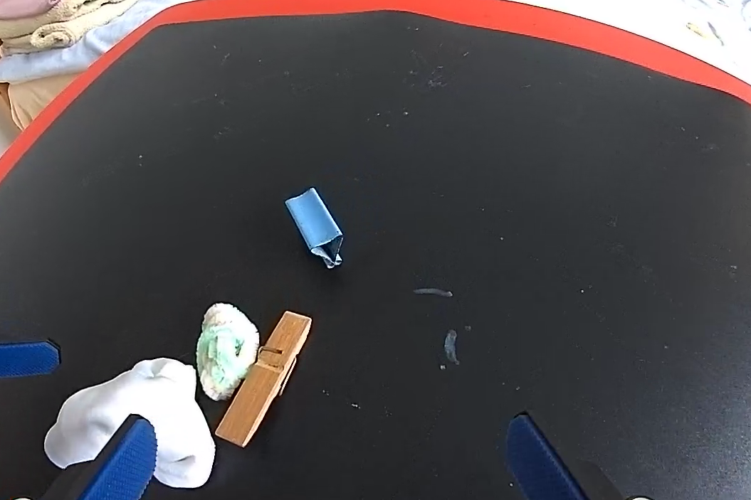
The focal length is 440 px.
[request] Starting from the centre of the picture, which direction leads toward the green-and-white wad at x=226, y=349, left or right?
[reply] Left.
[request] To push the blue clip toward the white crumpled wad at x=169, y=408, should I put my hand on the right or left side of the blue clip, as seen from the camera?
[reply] Right.
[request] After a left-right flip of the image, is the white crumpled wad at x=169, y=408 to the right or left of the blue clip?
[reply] Right.
